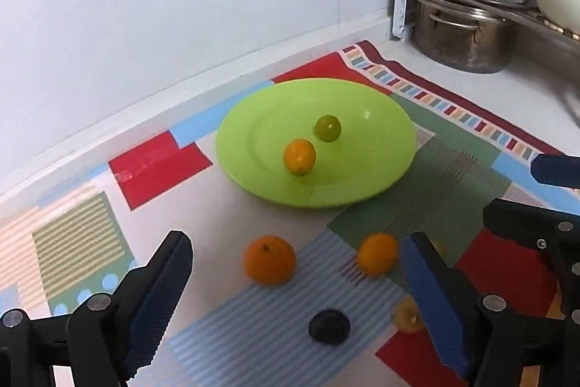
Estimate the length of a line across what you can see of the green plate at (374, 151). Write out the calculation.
Real size ≈ 21.3 cm
Opposite edges: (216, 143), (415, 143)
Size in the image = 415 − 216 = 199 px
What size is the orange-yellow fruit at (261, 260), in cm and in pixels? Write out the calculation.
Real size ≈ 3.9 cm
Opposite edges: (243, 260), (295, 260)
Size in the image = 295 − 243 = 52 px
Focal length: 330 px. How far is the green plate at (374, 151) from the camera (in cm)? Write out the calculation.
Distance from the camera = focal length × real size ÷ size in the image = 330 × 21.3 ÷ 199 = 35.3 cm
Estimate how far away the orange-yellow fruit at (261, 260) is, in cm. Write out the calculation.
Distance from the camera = focal length × real size ÷ size in the image = 330 × 3.9 ÷ 52 = 24.8 cm
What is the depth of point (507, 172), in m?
0.32
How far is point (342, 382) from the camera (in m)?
0.18
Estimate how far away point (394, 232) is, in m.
0.28
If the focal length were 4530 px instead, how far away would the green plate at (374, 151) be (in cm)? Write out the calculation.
Distance from the camera = focal length × real size ÷ size in the image = 4530 × 21.3 ÷ 199 = 484.9 cm
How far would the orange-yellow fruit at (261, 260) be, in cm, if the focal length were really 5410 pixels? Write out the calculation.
Distance from the camera = focal length × real size ÷ size in the image = 5410 × 3.9 ÷ 52 = 405.8 cm
